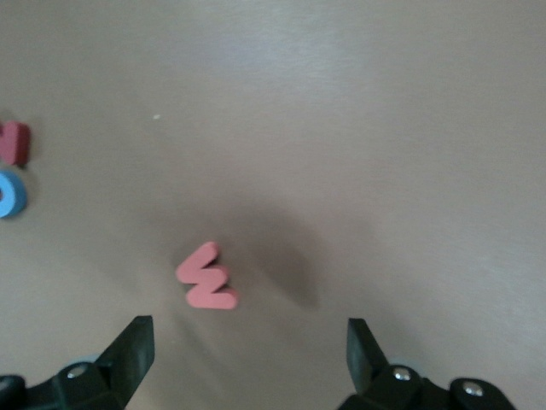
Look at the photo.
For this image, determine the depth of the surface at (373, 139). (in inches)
6.4 in
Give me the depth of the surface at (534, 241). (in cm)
16.3 cm
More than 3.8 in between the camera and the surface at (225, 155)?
yes
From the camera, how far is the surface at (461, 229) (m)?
0.165 m
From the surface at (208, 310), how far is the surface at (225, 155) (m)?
0.085 m
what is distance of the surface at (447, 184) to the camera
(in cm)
16.2 cm
